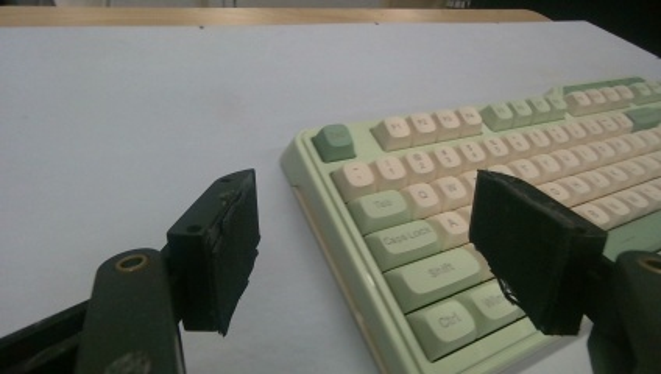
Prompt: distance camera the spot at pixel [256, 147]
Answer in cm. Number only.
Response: 22.1

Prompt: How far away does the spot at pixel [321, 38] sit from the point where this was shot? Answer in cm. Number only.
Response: 35.1

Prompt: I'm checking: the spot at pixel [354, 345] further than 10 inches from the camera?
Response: No.

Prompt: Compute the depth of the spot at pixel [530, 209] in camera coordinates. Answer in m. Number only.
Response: 0.079

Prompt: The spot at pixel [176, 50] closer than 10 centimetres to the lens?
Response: No.

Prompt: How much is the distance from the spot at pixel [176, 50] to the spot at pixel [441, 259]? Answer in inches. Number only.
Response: 10.8

